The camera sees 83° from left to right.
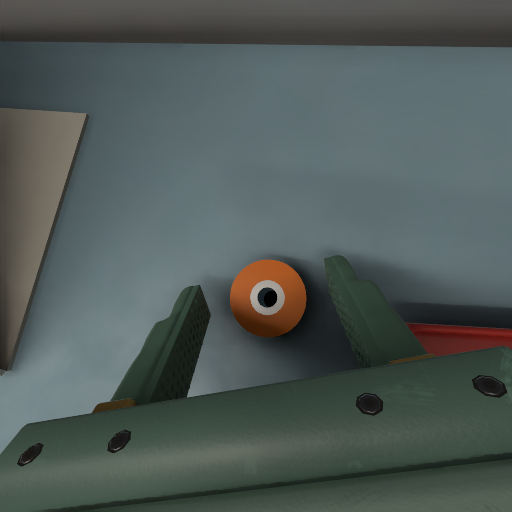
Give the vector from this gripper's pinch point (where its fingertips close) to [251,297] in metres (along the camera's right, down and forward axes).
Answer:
(-0.007, 0.005, -0.001)

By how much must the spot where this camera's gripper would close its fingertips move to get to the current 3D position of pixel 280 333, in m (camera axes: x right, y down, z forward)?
(0.008, 0.022, -0.007)

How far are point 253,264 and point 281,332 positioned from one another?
3.8 centimetres

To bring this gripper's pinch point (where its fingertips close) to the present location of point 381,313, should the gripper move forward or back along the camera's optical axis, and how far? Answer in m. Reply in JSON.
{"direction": "back", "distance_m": 0.057}

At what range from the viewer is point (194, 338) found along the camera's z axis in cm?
12.7

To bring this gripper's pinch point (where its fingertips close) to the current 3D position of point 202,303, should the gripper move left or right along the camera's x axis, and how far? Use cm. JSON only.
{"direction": "left", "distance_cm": 3.2}

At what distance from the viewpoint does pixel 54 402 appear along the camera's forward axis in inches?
7.21

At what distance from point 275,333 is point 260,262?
0.04 metres

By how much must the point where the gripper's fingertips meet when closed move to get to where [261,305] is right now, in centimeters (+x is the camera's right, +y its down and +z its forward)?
(-0.2, 0.9, -0.2)

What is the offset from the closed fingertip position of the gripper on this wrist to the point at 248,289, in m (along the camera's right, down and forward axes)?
(-0.009, 0.001, 0.000)

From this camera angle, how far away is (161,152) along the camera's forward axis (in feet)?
0.67

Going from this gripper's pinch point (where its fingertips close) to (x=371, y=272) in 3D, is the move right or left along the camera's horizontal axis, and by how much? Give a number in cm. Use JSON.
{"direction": "right", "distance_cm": 6.2}

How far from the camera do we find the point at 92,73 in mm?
230

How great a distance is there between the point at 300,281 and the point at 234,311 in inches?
1.49

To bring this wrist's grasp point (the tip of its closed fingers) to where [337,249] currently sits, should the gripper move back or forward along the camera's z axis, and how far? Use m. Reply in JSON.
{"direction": "forward", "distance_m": 0.020}

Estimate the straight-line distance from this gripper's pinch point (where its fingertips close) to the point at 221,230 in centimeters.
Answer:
5.5

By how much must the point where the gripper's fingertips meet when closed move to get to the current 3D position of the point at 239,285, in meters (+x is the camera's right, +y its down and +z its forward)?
(-0.013, -0.001, 0.002)

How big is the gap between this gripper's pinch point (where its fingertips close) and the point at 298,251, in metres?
0.04

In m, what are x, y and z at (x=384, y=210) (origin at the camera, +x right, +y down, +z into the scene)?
(0.077, -0.027, 0.172)

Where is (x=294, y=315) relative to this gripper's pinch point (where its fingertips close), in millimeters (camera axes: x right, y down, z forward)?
(15, 13, -6)
